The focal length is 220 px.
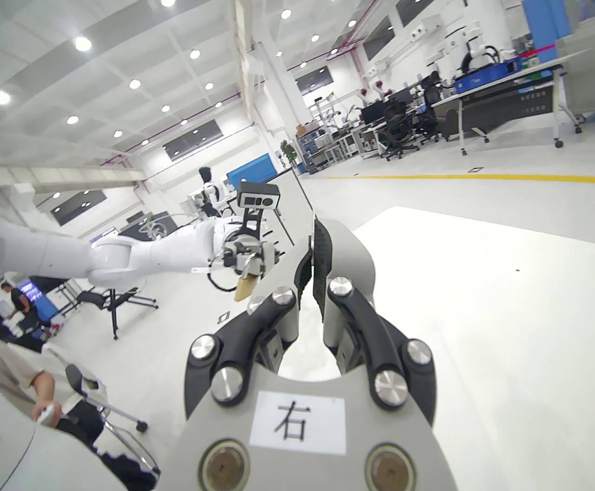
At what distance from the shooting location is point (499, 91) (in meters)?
2.314

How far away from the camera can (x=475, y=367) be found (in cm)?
23.2

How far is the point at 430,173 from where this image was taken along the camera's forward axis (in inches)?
117.17

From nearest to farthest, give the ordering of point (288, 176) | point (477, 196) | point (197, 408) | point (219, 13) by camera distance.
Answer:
1. point (197, 408)
2. point (477, 196)
3. point (288, 176)
4. point (219, 13)

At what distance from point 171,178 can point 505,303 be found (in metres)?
8.225

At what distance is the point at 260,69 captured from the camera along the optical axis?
5.249 m

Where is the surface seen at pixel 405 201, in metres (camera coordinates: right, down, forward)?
(1.240, -0.359, 2.633)

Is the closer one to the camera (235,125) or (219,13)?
(219,13)

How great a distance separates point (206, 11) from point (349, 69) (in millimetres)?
4780

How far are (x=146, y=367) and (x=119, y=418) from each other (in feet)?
2.008

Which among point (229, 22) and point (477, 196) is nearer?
point (477, 196)

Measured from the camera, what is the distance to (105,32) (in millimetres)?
2980

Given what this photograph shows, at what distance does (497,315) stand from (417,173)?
133.97 inches

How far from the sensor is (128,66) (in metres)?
4.016

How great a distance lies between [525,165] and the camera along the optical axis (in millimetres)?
1921

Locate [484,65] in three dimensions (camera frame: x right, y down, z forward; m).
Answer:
(2.547, -2.305, 2.866)

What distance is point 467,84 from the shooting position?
2.486m

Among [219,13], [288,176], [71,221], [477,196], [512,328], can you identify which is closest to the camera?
[512,328]

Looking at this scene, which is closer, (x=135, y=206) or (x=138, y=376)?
(x=138, y=376)

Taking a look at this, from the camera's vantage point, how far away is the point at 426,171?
3076 mm

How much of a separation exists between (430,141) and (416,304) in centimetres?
547.7

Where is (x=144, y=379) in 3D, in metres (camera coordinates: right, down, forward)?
(-1.558, 1.472, 2.017)

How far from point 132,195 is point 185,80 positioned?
3870 millimetres
